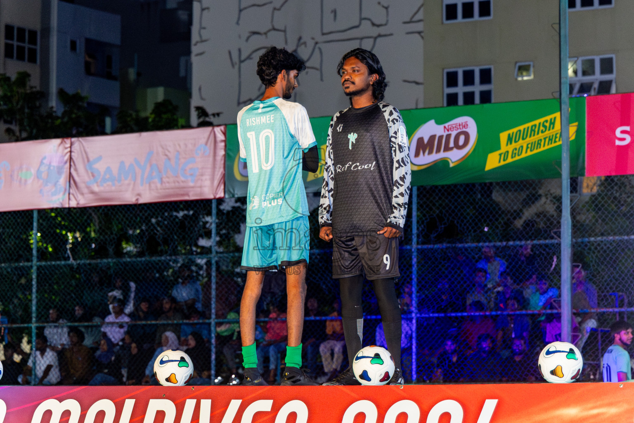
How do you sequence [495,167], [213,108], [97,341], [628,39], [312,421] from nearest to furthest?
[312,421]
[495,167]
[97,341]
[628,39]
[213,108]

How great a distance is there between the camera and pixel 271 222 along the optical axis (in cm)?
902

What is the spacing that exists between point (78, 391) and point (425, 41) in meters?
25.7

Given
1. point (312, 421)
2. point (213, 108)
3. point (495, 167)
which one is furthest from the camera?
point (213, 108)

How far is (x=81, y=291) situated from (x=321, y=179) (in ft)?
20.0

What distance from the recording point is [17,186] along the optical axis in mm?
17750

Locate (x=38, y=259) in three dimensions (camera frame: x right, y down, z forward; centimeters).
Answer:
(-376, 65, 2075)

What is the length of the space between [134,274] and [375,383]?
13.1 m

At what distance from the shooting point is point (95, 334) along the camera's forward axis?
1980 cm

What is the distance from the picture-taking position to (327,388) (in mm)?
7164

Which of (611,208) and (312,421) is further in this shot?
(611,208)

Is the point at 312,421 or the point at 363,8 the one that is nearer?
the point at 312,421

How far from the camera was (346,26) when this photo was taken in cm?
3387

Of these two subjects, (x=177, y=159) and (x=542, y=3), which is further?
(x=542, y=3)

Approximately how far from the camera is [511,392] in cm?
662

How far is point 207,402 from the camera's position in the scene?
7.46 meters

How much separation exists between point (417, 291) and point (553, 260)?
162 cm

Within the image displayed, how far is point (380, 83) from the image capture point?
939 cm

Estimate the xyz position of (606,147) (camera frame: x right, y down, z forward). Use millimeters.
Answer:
(2721, -600, 14461)

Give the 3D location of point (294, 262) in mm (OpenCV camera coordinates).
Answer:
(-128, 294, 8930)

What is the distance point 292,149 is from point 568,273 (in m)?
5.19

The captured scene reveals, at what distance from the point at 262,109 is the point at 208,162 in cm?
742

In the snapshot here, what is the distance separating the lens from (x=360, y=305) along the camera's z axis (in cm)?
905
